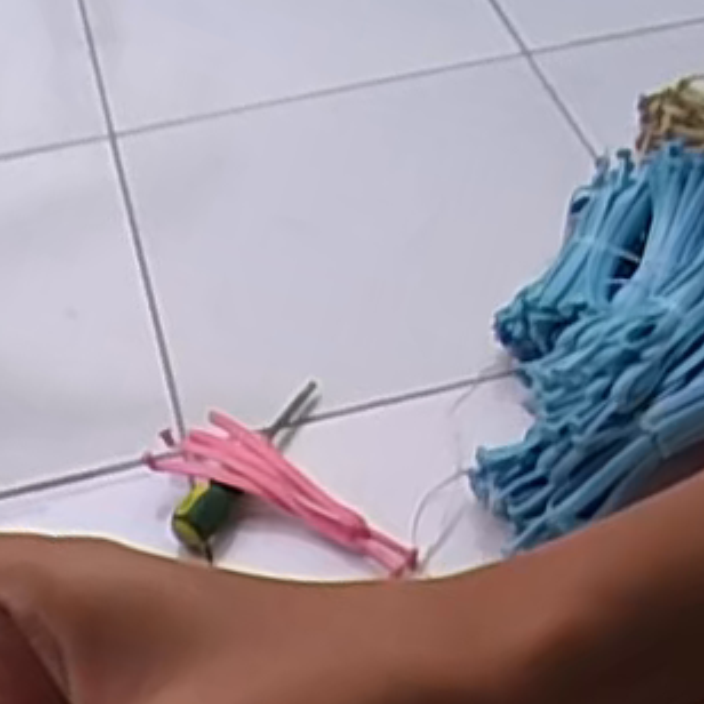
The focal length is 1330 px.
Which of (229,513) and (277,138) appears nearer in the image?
(229,513)

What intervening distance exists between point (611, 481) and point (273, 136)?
1.929 ft

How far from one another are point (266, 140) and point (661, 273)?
0.515 metres

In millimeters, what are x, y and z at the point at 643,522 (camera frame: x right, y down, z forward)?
(60, 35, 275)

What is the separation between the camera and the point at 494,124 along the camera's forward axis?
1.289 m

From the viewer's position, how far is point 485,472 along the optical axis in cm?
85.3

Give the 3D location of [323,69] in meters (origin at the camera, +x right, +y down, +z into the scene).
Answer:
(-0.031, -0.302, 1.435)

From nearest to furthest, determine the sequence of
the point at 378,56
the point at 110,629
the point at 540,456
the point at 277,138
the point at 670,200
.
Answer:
the point at 110,629
the point at 540,456
the point at 670,200
the point at 277,138
the point at 378,56

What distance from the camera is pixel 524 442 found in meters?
0.860

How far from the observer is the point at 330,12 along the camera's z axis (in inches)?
56.53

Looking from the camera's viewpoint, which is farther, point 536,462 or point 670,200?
point 670,200

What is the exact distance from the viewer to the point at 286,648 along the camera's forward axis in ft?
0.701

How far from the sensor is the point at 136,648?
21.3cm

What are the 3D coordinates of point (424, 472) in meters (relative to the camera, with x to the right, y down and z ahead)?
(0.049, 0.081, 0.896)

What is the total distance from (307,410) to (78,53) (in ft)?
1.840

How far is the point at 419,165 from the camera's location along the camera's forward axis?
4.428 feet

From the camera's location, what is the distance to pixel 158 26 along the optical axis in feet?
4.447

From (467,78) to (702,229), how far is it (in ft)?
1.217

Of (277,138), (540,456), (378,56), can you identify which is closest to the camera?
(540,456)

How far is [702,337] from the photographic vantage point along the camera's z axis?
84.7cm

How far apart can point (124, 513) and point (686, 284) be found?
1.338ft

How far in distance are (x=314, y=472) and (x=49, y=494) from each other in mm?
180

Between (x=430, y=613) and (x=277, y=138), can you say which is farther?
(x=277, y=138)
